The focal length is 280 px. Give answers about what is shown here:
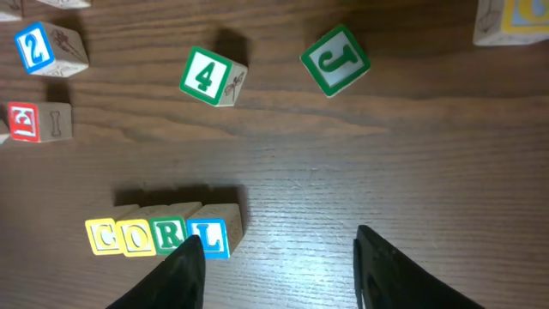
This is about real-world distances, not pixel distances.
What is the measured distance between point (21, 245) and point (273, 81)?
1.018 feet

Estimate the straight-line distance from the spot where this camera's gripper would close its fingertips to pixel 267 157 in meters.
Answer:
0.117

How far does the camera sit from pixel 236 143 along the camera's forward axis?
211mm

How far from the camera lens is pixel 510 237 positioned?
17.9 centimetres

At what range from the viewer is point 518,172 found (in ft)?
0.563

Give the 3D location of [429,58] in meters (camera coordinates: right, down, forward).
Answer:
(0.099, -0.059, 0.173)

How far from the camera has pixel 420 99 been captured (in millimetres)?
178

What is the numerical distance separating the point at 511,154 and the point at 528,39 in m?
0.066

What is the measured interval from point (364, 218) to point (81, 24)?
271 millimetres

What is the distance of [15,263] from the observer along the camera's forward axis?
0.957 ft

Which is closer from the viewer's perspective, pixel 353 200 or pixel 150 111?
pixel 353 200

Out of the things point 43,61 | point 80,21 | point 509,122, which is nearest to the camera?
point 509,122

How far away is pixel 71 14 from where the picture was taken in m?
0.226

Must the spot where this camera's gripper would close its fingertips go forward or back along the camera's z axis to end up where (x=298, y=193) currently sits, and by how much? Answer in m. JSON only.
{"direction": "forward", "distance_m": 0.112}

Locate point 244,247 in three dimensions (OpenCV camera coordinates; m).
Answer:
(-0.022, 0.076, 0.225)

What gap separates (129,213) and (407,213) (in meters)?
0.214

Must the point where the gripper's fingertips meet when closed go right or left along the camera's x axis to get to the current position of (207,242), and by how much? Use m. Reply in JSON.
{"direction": "left", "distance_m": 0.045}

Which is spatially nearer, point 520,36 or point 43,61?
point 520,36

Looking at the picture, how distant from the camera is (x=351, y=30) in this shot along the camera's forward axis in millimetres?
180

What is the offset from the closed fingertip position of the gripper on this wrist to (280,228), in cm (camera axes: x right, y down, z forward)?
(0.7, 2.3, 12.0)

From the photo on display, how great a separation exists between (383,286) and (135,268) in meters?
0.250

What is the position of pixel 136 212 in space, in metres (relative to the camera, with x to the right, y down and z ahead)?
(-0.111, 0.049, 0.227)

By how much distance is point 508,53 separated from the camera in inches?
6.41

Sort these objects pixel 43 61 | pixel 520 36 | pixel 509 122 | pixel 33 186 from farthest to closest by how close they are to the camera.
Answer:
pixel 33 186 → pixel 43 61 → pixel 509 122 → pixel 520 36

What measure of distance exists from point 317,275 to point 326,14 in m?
0.189

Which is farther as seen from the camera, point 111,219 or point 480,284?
point 111,219

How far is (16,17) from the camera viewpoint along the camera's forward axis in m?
0.234
